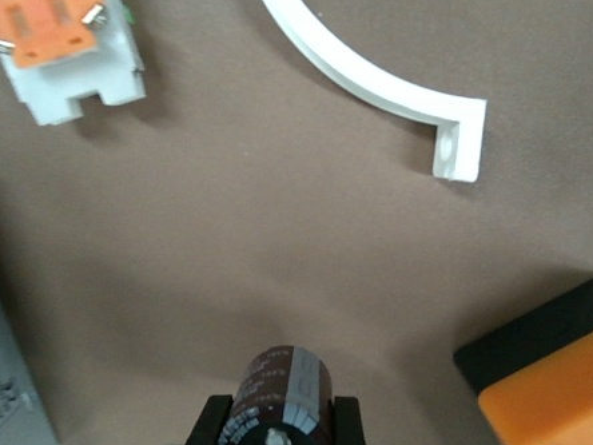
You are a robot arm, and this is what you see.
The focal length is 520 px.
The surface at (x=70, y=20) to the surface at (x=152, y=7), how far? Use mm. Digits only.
33
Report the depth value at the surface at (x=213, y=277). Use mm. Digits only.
188
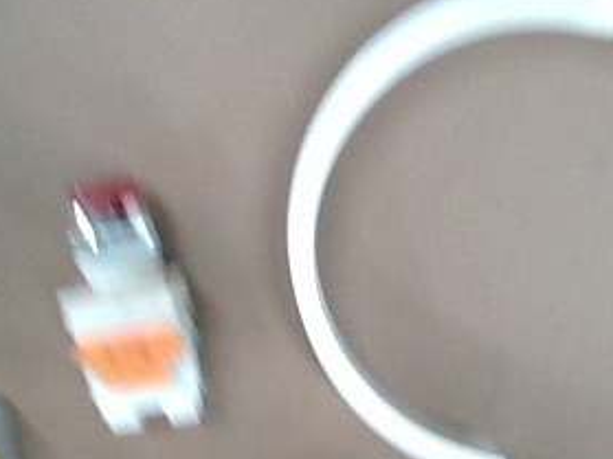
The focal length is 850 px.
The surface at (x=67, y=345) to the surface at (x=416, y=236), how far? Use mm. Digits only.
132
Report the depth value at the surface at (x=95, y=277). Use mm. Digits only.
277
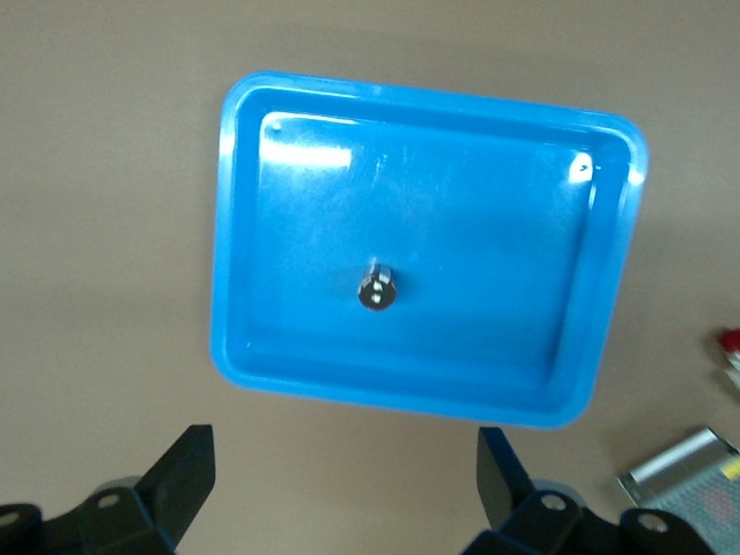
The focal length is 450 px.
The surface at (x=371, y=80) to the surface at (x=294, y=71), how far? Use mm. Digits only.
64
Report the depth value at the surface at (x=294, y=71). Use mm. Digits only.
365
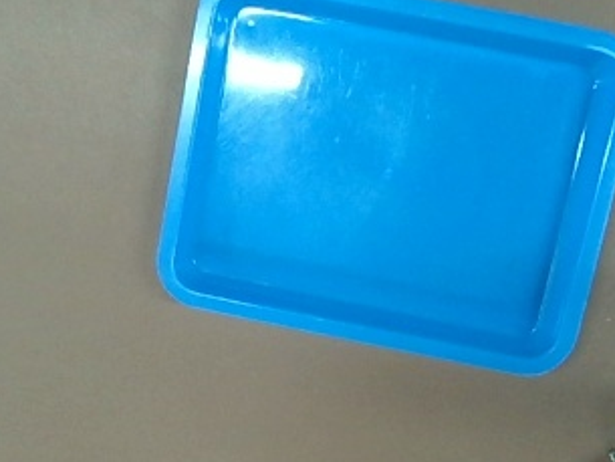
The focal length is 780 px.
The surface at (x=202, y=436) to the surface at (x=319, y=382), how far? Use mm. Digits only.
112
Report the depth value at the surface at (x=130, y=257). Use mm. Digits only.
646
